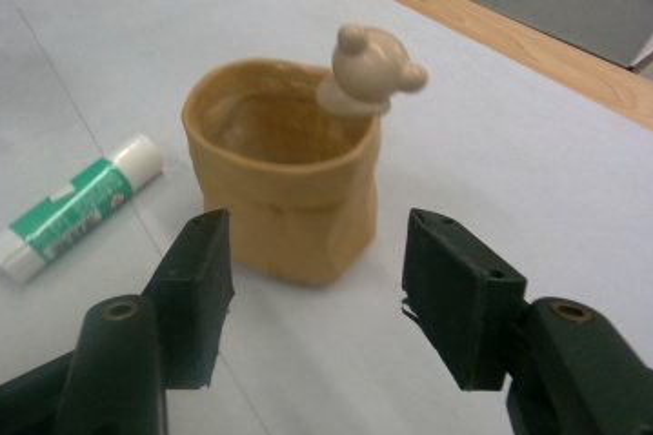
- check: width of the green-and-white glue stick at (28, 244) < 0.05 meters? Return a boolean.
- True
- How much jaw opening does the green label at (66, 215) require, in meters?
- 0.022 meters.
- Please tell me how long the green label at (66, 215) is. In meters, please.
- 0.055 meters.
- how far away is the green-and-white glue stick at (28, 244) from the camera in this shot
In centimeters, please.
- 18.2 centimeters.
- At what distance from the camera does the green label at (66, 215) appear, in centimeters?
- 19.2 centimeters.
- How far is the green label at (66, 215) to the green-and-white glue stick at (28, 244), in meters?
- 0.021 meters.
